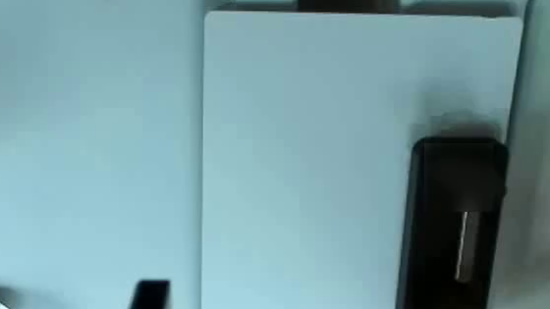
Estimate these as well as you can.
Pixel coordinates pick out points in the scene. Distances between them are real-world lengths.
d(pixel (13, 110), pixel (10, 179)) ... 4.5 cm
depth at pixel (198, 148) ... 47.1 cm
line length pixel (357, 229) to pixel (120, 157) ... 16.6 cm
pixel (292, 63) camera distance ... 46.0 cm
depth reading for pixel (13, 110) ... 45.0 cm
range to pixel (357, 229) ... 49.1 cm
